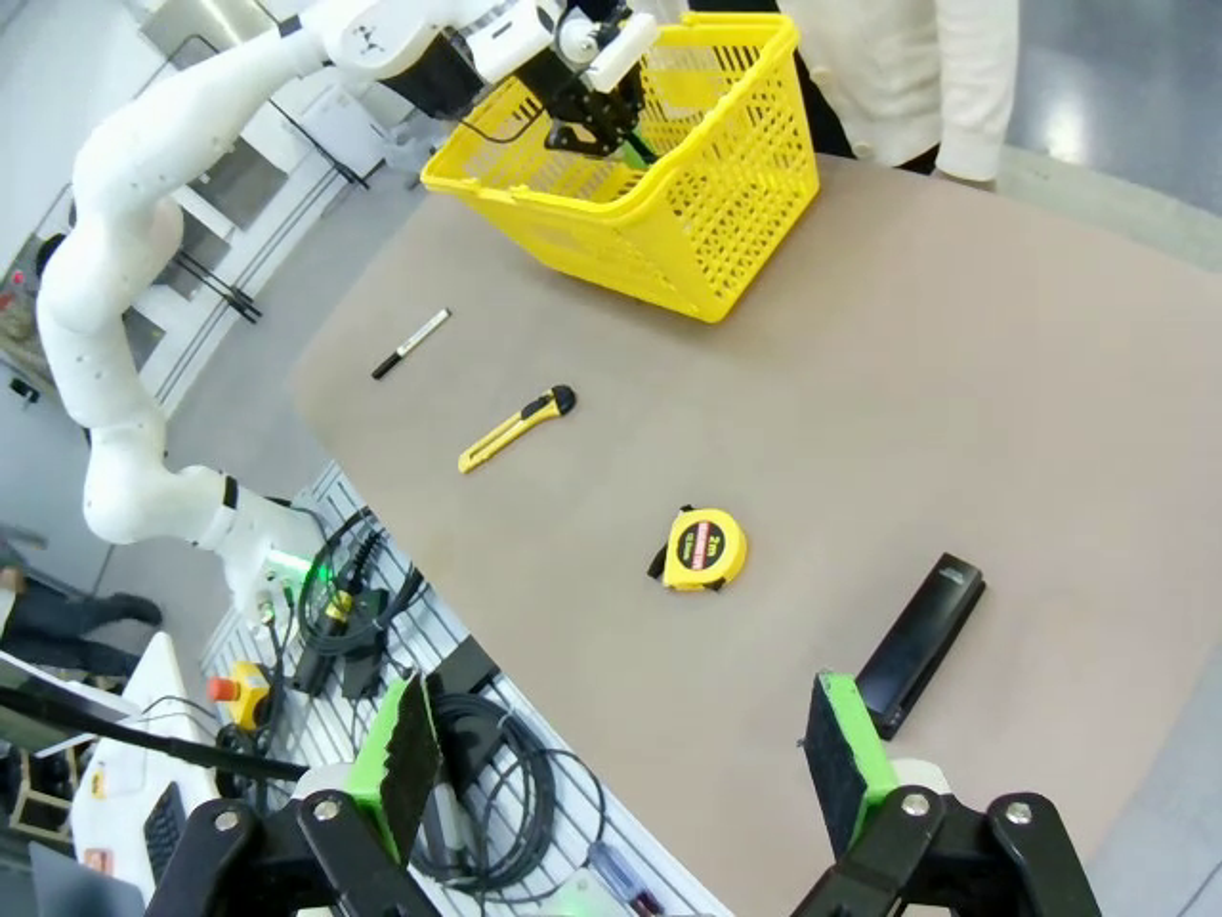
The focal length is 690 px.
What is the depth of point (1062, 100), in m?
1.573
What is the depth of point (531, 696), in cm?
54.4
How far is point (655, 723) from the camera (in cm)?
48.0
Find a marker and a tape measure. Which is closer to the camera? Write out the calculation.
Marker: pixel (409, 344), depth ≈ 87.6 cm
Tape measure: pixel (701, 554), depth ≈ 49.9 cm
Comparison: 49.9 < 87.6
Closer to the camera: tape measure
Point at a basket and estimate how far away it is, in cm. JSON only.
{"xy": [676, 234], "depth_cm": 50.6}
